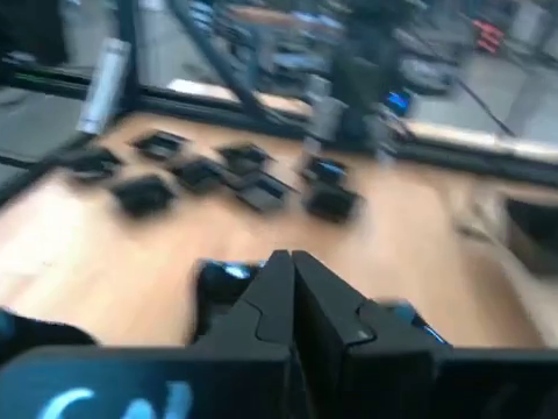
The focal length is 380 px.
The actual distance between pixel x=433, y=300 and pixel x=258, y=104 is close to thirty-seven centimetres.
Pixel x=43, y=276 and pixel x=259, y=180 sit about twenty-five centimetres from each other.
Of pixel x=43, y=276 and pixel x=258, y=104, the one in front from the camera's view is pixel x=43, y=276.
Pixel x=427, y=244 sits forty-three centimetres from the camera.
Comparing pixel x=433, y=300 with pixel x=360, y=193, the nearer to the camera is pixel x=433, y=300.
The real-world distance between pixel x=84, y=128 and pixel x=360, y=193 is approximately thirty-nine centimetres.
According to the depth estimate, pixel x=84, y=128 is fifty centimetres from the camera.
